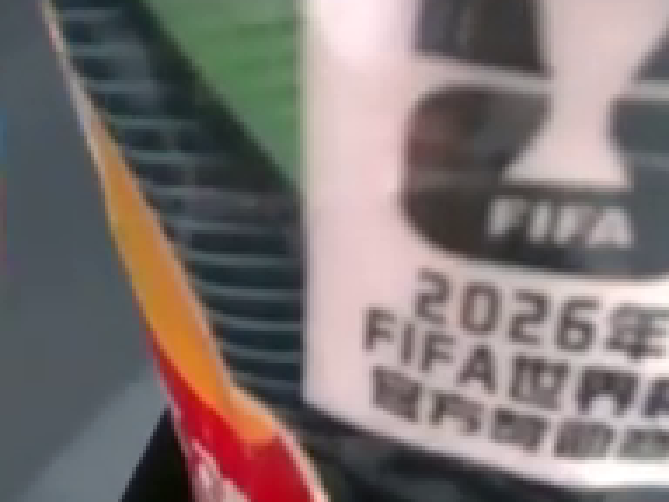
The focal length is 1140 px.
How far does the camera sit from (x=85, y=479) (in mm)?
330

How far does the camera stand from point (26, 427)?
0.340 metres

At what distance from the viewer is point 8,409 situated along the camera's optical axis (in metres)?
0.343

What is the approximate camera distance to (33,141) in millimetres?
436

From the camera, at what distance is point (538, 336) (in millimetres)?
46

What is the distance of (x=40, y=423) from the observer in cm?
34.2

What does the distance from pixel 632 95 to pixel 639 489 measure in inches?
0.71

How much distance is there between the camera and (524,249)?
1.73 inches

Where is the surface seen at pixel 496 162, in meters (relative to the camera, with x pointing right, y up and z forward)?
(0.006, 0.003, 0.043)

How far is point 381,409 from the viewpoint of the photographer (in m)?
0.050

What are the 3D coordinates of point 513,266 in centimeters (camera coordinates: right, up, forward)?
(0.7, -0.1, 4.4)

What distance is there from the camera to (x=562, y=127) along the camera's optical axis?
42mm

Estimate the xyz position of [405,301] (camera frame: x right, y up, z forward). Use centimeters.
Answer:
(0.3, -0.2, 4.7)
